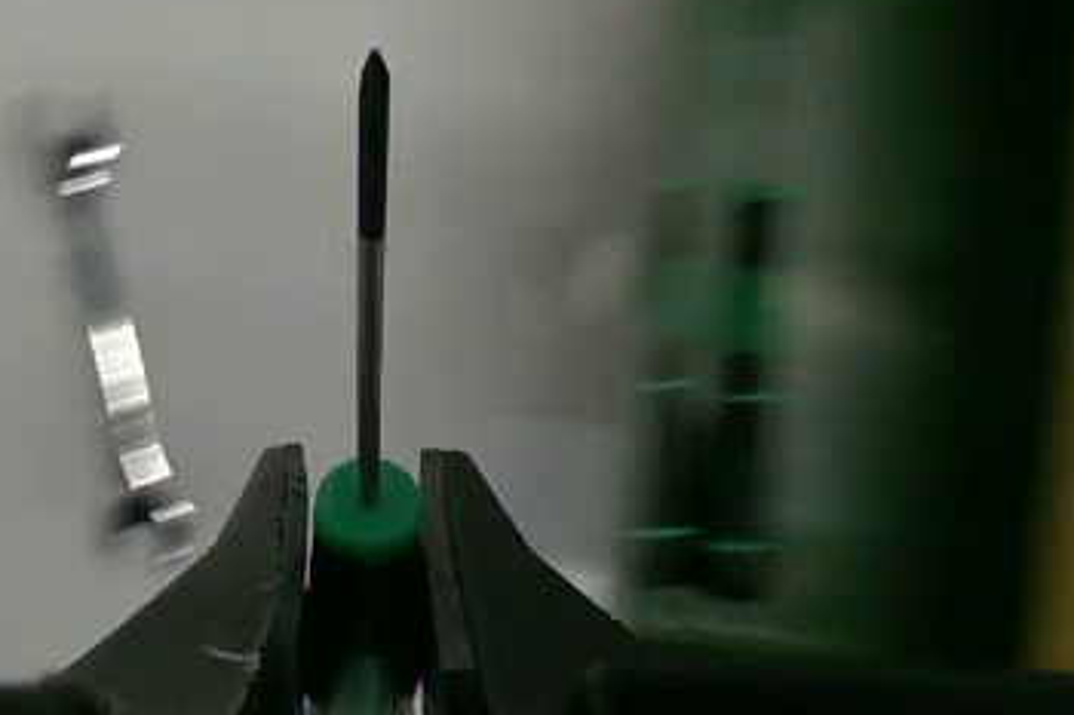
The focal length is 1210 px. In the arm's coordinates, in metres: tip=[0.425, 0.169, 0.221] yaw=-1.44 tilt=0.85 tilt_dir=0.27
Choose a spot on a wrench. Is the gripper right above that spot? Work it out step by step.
Wrench: at (75, 161)
Where the gripper would land: (364, 474)
Offset right in the picture: about -0.131 m
Offset up in the picture: about 0.064 m
Picture right, in the arm's axes = (cos(yaw), sin(yaw)) = (cos(-1.44), sin(-1.44)) = (0.130, -0.991)
Picture up, in the arm's axes = (-sin(yaw), cos(yaw)) = (0.991, 0.130)
Move = offset right * picture right + offset up * picture up = -0.131 * (0.130, -0.991) + 0.064 * (0.991, 0.130) = (0.046, 0.138) m
Target = tip + move = (0.425, 0.169) + (0.046, 0.138) = (0.471, 0.307) m
Length of the move = sqrt(0.046^2 + 0.138^2) = 0.145 m
Lined up (within 0.02 m)? 0.145 >= 0.02, so no
